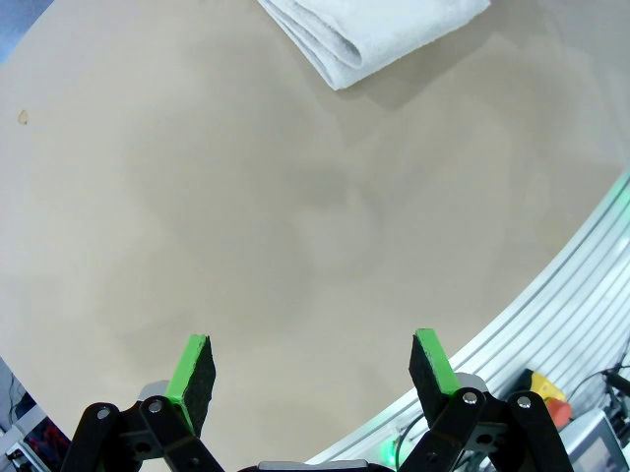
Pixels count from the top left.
Which of the two, the spot at (435, 374) or the spot at (79, 44), is further from the camera? Use a full sentence.
=> Comparing how far the spot at (435, 374) and the spot at (79, 44) are from the camera, the farther is the spot at (79, 44).
Which of the two, the spot at (361, 258) or the spot at (513, 329), is further from the camera? Use a full sentence.
=> Comparing how far the spot at (361, 258) and the spot at (513, 329) are from the camera, the farther is the spot at (513, 329).
camera to the spot at (121, 155) distance pls
Use a full sentence.
=> Measured from the camera, the spot at (121, 155) is 0.293m away.
Along the viewing direction, how far away is the spot at (103, 39)? Use a full sentence.
=> The camera sees the spot at (103, 39) at a depth of 0.276m.
